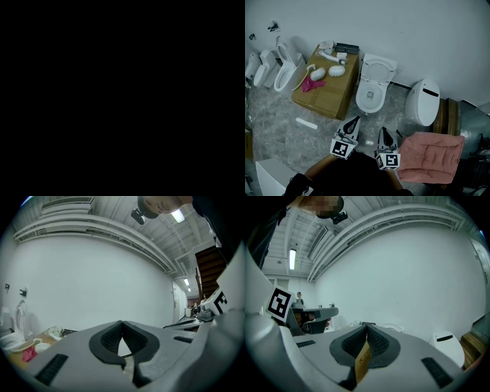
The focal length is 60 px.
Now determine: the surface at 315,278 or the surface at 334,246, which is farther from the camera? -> the surface at 315,278
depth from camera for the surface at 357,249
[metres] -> about 1.24 m
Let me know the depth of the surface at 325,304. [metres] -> about 1.92 m
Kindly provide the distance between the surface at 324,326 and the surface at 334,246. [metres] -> about 1.83 m
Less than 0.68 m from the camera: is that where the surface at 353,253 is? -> no
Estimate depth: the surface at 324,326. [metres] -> about 0.12 m
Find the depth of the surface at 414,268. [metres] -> about 0.69 m
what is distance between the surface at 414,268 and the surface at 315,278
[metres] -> about 4.08 m
